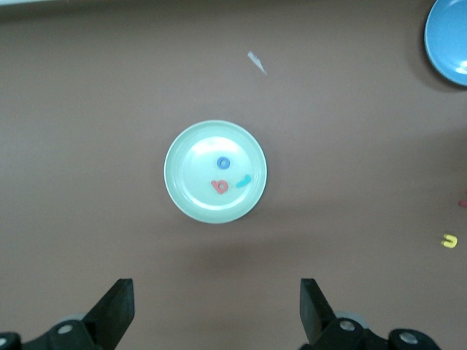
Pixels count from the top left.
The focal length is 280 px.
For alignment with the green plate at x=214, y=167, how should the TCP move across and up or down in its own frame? Move the gripper 3.2 cm to the left and 4.9 cm up.
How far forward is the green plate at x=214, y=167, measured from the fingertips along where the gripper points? Close to 40.1 cm.
